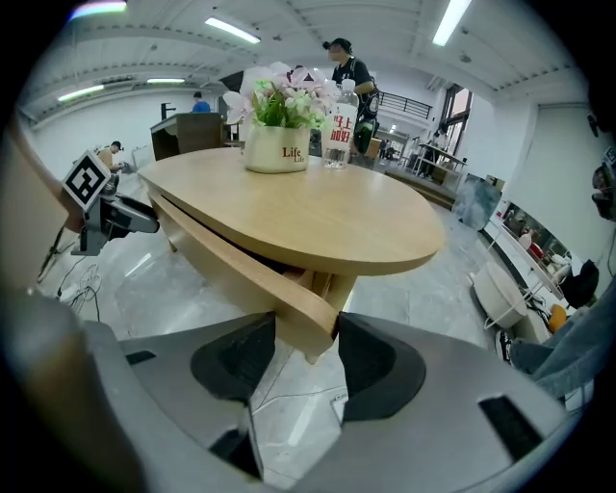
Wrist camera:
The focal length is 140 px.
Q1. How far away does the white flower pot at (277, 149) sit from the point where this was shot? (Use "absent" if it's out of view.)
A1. 21.1 centimeters or so.

